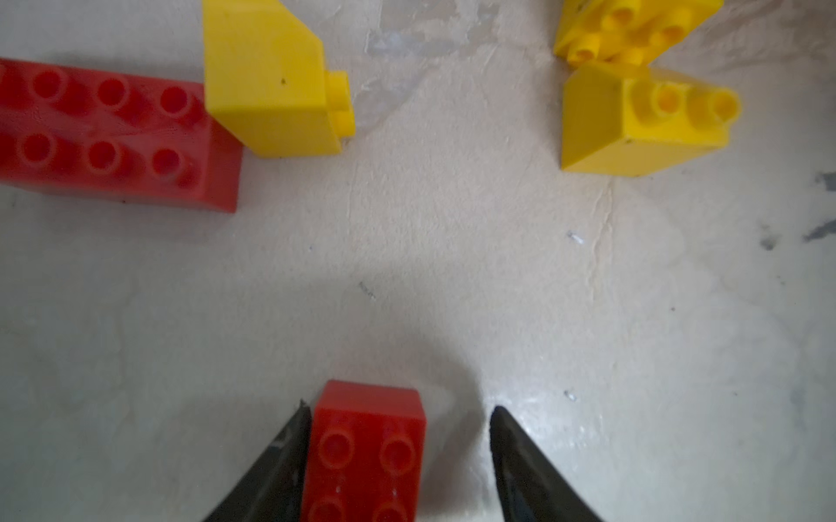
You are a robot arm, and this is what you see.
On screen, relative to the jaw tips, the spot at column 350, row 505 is lower.
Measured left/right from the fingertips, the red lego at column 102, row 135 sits 8.2 centimetres to the left.
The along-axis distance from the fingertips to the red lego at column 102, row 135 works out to 2.6 centimetres.
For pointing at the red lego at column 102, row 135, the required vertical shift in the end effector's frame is up.
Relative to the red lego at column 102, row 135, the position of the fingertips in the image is lower.
